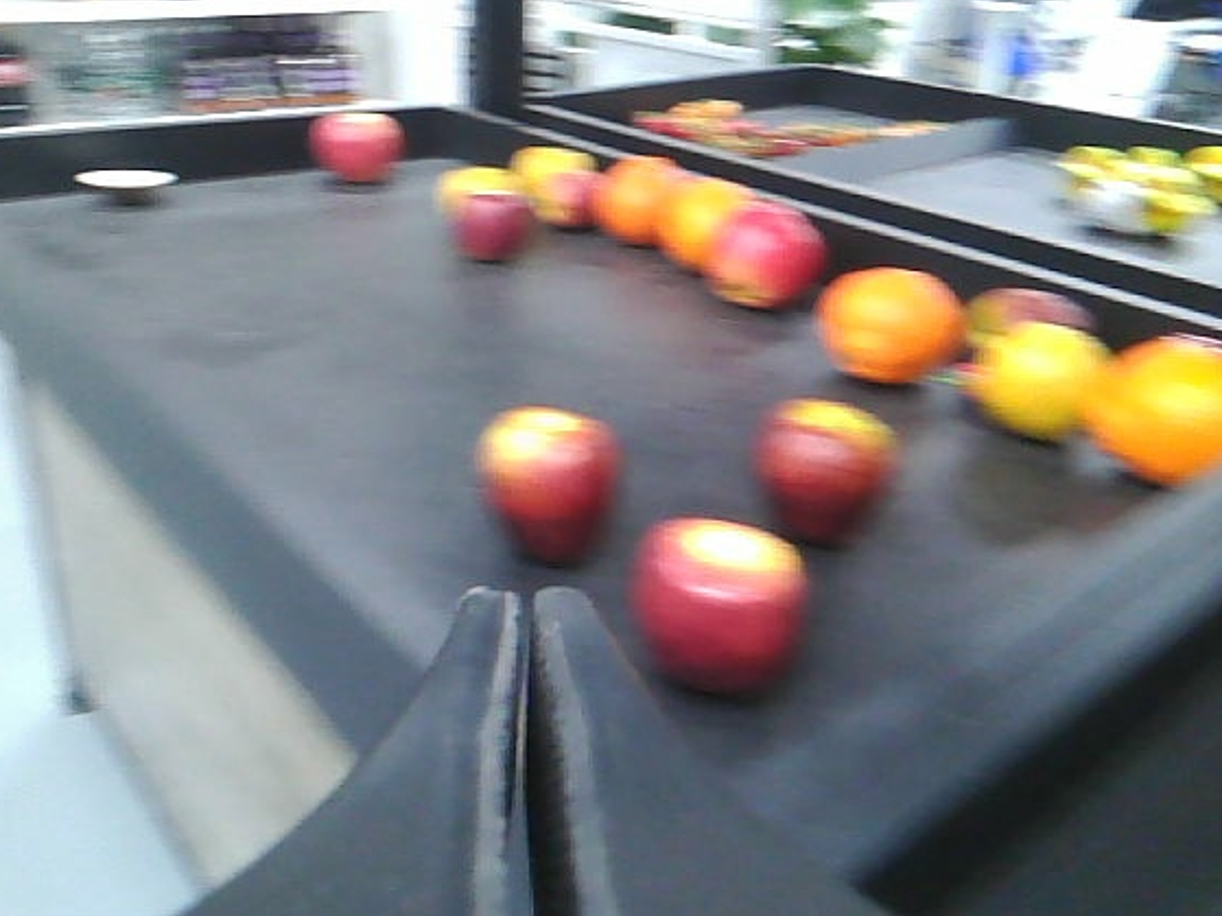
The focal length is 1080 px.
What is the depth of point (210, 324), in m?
0.92
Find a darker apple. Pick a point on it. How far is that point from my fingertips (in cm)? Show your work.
Where the fingertips would meet: at (523, 673), depth: about 12.0 cm
Darker apple: at (357, 145), depth: about 135.3 cm
Ahead = object depth - fingertip depth = 135.3 - 12.0 = 123.3 cm
Right of the fingertips: about -20.6 cm
Down from the fingertips: about -35.4 cm
Distance = sqrt(ahead^2 + right^2 + down^2) = sqrt(123.3^2 + (-20.6)^2 + (-35.4)^2) = 129.9 cm
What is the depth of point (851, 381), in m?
0.87
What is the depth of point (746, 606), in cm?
47.9
